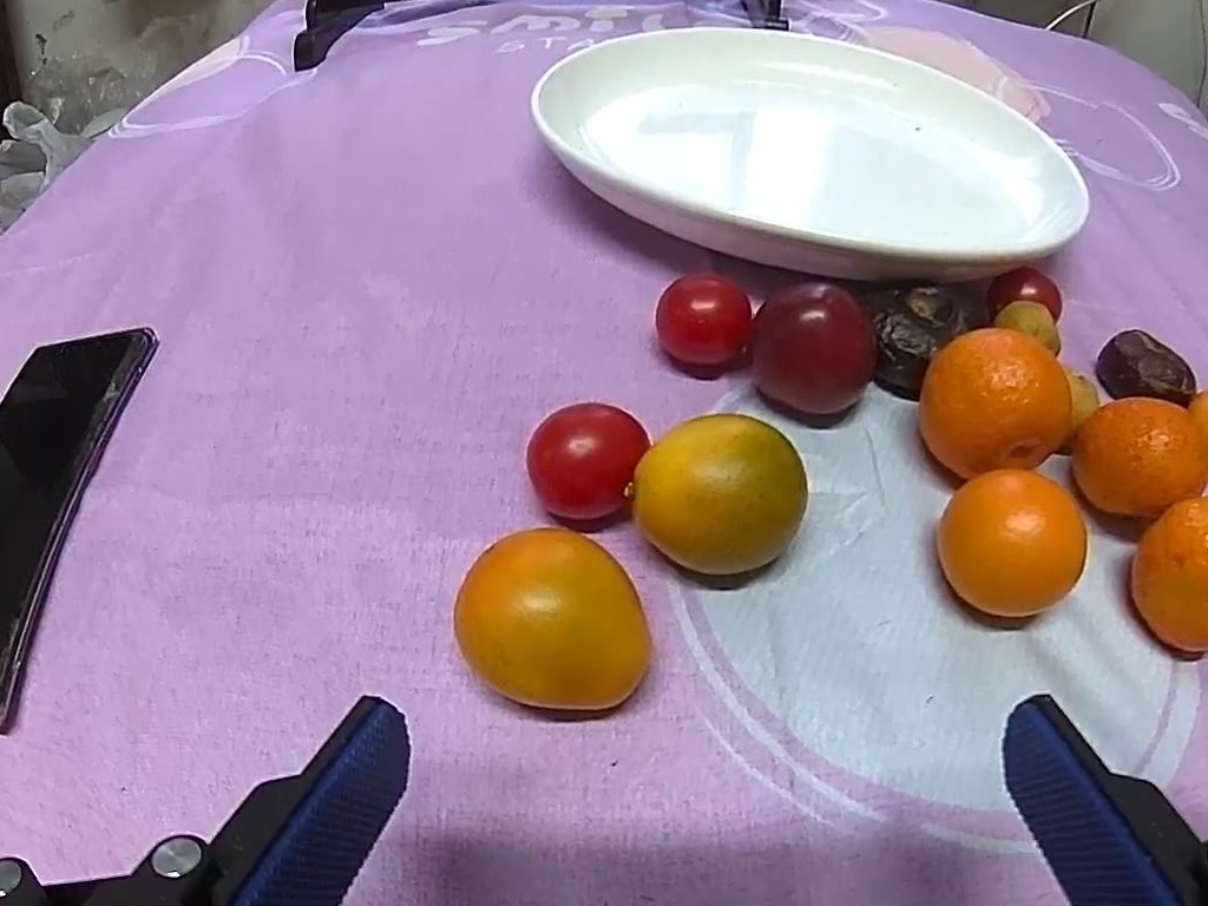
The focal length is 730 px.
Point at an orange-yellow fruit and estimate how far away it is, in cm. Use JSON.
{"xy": [1202, 559], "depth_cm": 15.8}
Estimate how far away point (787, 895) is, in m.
0.133
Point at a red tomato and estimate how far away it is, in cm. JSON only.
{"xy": [704, 314], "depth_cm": 20.9}
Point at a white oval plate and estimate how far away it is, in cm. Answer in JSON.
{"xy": [783, 149], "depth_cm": 31.6}
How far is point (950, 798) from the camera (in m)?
0.147
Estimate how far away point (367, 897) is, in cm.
12.3
